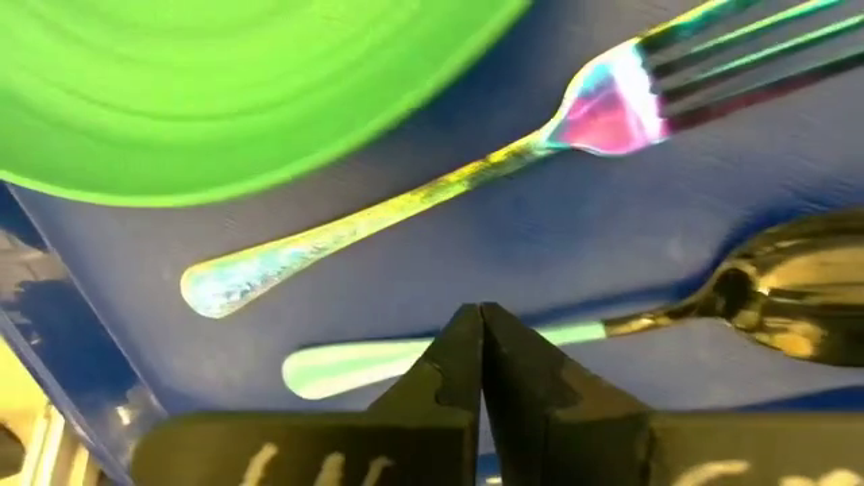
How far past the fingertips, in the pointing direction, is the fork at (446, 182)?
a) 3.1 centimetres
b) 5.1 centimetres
a)
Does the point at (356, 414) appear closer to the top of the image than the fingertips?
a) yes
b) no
b)
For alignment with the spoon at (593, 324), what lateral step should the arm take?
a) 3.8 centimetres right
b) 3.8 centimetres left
a)
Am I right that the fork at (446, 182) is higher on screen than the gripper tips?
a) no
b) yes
b)
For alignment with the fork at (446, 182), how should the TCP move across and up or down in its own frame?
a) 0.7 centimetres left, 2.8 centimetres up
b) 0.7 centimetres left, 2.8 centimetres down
a)
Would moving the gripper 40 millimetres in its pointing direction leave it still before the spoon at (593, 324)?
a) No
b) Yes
a)
